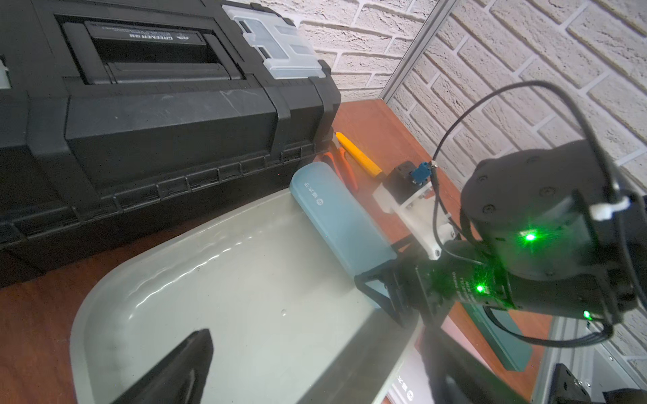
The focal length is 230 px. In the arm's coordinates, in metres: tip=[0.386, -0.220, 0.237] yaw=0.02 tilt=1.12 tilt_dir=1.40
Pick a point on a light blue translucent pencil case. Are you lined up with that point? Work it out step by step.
Light blue translucent pencil case: at (336, 216)
Where the gripper would land if lowered vertically: (251, 363)
Gap right in the image ≈ 0.081 m
Gap up in the image ≈ 0.162 m
Image right, in the arm's axes = (cos(yaw), sin(yaw)) = (cos(0.02), sin(0.02)) = (1.000, 0.020)
Image up, in the arm's axes = (-sin(yaw), cos(yaw)) = (-0.020, 1.000)
Move = gap right × image right + gap up × image up = 0.081 × (1.000, 0.020) + 0.162 × (-0.020, 1.000) = (0.078, 0.164) m
New position = tip + move = (0.386, -0.220) + (0.078, 0.164) = (0.464, -0.056) m
Distance to move = √(0.078² + 0.164²) = 0.182 m
Lined up (within 0.02 m)? 0.182 ≥ 0.02, so no
